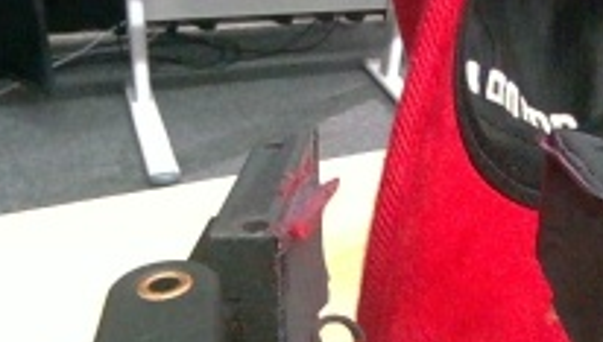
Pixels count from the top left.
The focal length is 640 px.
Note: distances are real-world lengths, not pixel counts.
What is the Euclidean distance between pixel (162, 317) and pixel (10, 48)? ~5.5 ft
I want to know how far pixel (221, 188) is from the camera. ~1.6 ft
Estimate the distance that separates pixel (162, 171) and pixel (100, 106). ~1.3 ft
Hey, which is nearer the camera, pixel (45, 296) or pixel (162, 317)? Pixel (162, 317)
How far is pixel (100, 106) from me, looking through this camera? ~5.9 ft
